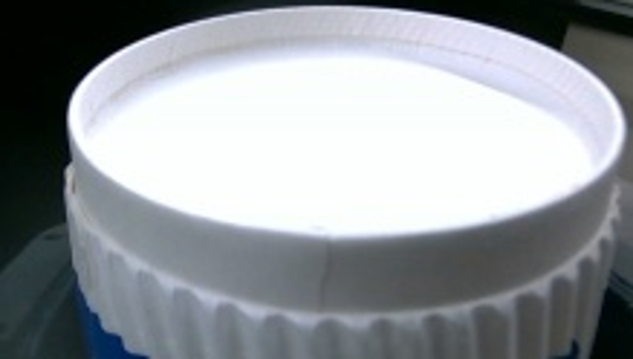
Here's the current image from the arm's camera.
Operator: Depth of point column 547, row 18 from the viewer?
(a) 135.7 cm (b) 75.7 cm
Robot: (a) 135.7 cm
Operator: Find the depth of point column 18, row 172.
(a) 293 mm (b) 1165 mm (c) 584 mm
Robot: (b) 1165 mm
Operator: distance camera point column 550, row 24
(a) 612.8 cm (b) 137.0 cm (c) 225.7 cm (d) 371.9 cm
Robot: (b) 137.0 cm
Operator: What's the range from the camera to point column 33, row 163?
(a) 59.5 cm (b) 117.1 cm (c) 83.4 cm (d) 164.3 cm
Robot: (b) 117.1 cm
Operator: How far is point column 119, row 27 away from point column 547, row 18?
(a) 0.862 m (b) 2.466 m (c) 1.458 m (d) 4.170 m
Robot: (a) 0.862 m
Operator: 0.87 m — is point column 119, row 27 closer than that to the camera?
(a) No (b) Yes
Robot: (a) No
